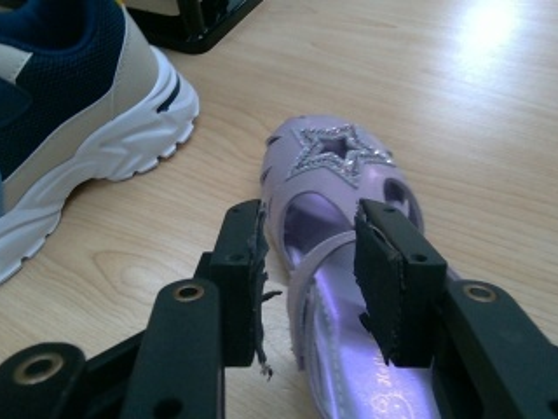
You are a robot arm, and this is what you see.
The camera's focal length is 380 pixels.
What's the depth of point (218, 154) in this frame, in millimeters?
237 mm
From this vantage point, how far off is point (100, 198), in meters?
0.219 m
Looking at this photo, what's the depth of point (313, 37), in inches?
12.5 in
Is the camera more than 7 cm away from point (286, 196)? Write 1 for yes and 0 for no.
1
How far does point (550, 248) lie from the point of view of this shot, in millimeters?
190 mm
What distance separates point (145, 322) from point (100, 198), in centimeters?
8.5 cm
